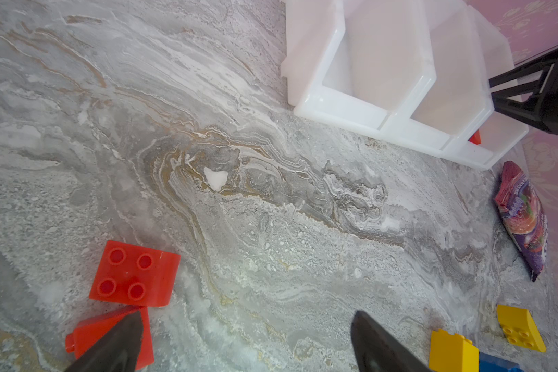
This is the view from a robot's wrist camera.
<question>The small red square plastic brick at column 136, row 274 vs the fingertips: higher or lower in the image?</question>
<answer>Higher</answer>
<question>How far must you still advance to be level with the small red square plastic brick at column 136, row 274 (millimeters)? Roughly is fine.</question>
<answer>47</answer>
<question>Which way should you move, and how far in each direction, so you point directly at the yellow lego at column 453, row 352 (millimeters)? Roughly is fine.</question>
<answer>233 right and 177 down</answer>
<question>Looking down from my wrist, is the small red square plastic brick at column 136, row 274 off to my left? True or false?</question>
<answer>True</answer>
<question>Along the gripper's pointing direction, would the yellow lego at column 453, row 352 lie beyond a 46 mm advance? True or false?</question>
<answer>True</answer>
